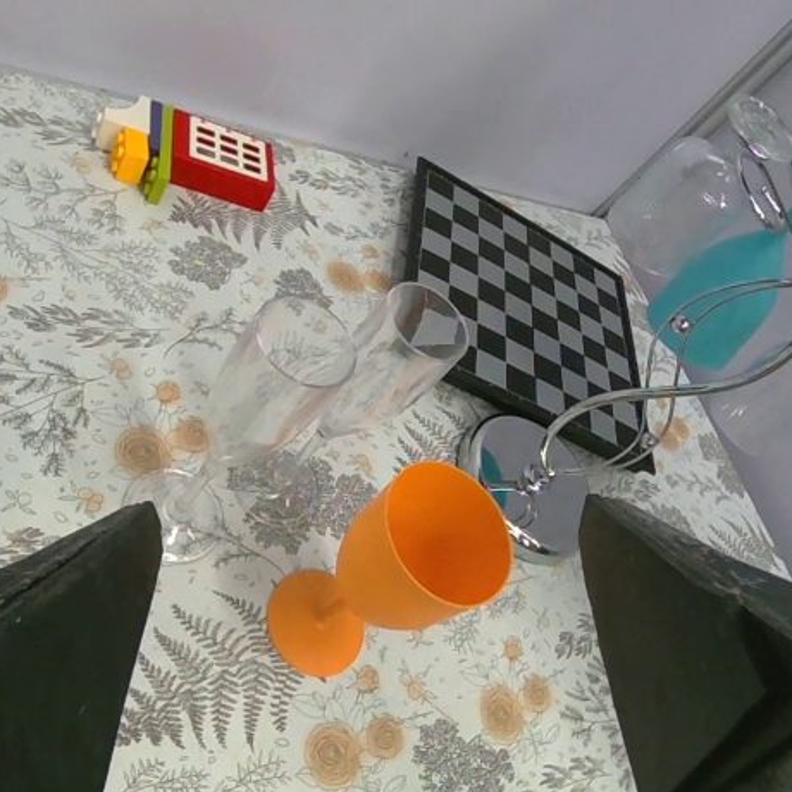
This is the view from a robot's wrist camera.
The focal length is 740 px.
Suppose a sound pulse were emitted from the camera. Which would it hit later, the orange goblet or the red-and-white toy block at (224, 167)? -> the red-and-white toy block
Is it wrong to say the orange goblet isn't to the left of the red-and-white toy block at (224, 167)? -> no
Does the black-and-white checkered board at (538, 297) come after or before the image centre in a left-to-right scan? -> after
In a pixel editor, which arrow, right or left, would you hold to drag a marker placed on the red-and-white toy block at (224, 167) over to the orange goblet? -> right
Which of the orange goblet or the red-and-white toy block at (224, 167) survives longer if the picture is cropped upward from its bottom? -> the red-and-white toy block
